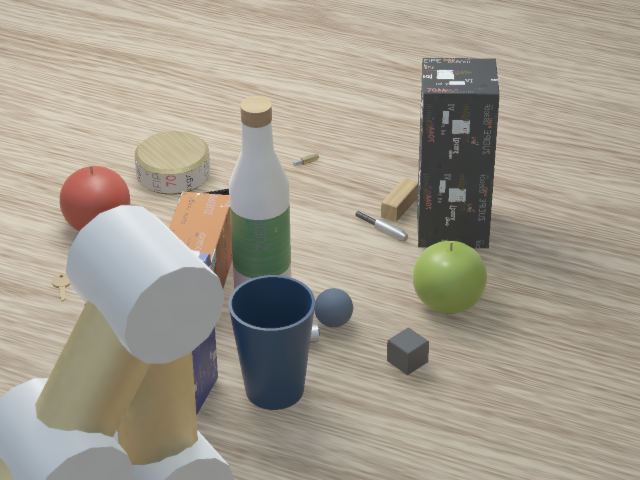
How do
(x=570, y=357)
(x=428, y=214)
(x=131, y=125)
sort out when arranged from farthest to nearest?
(x=131, y=125) > (x=428, y=214) > (x=570, y=357)

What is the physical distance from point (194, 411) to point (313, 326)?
39.4 cm

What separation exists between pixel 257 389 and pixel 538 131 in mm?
573

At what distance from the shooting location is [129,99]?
1984 mm

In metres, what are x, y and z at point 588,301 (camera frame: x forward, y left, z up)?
(1.670, -0.278, -0.064)

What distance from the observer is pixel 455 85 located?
1634mm

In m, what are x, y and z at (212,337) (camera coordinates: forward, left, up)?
(1.539, 0.103, -0.093)

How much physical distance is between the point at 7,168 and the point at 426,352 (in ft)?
1.900

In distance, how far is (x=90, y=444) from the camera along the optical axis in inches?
44.84

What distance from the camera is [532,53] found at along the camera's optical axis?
206.3 cm

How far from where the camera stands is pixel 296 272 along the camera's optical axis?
1711mm

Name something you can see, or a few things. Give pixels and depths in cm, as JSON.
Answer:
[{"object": "box", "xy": [457, 150], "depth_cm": 166.4}, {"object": "key", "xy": [61, 284], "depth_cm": 169.4}]

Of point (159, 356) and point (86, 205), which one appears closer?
point (159, 356)

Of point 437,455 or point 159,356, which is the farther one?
point 437,455

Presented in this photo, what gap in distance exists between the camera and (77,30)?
2.118 metres

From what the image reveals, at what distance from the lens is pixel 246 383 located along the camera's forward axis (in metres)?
1.539

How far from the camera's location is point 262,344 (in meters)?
1.482

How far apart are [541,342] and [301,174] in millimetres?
383
